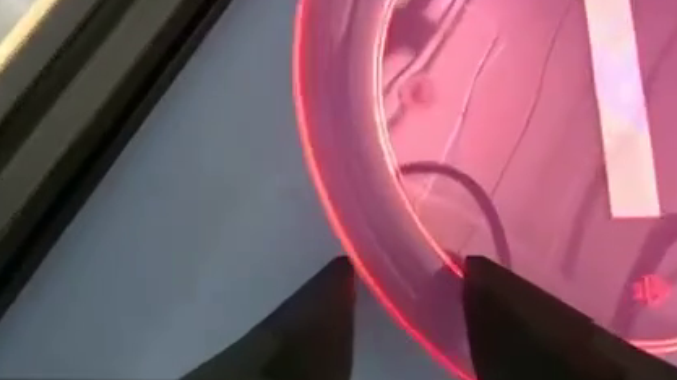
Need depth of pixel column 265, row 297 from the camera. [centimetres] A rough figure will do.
10 cm
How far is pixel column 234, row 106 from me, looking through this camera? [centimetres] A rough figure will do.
10 cm
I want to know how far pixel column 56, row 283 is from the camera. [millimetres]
102 mm
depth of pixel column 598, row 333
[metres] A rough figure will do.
0.07 m
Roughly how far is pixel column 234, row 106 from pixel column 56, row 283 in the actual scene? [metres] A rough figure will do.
0.05 m
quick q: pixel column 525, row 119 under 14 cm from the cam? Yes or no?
yes
